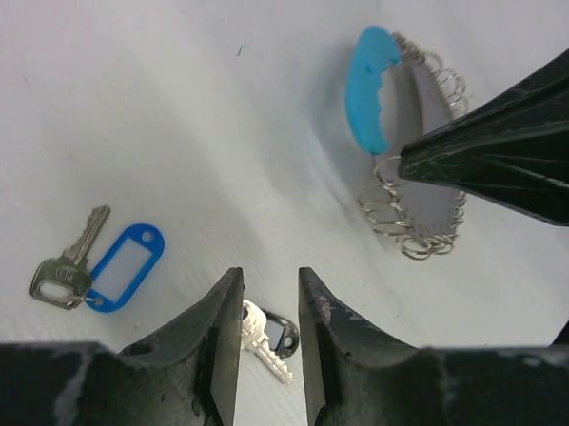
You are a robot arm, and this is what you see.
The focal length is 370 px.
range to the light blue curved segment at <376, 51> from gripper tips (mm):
165
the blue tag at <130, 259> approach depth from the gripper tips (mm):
25
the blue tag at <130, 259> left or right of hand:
left
